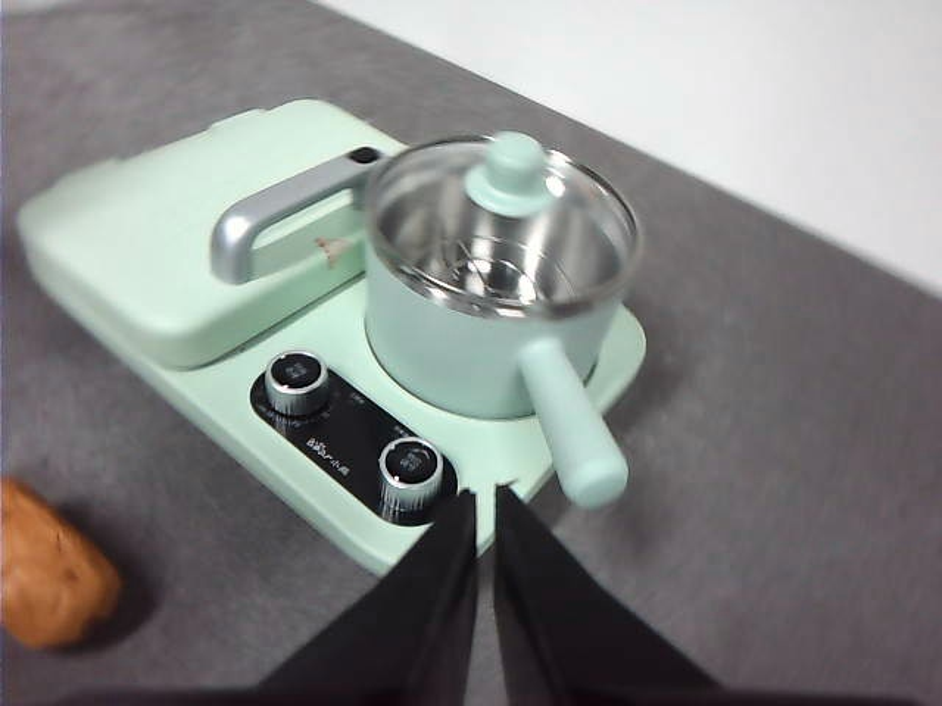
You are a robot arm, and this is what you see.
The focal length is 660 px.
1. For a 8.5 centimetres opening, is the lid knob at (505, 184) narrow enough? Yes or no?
yes
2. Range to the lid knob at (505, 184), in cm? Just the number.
34.3
